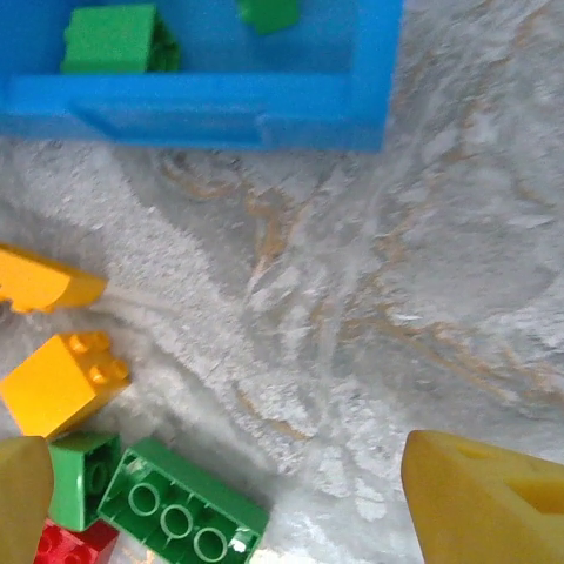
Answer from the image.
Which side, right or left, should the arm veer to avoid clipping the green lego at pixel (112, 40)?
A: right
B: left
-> A
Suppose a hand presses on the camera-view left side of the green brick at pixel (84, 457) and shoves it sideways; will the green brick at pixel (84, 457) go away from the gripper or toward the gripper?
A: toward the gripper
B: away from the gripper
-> A
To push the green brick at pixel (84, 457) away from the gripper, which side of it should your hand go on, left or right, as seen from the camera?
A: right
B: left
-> A
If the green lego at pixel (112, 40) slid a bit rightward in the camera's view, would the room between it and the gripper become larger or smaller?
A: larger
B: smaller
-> B
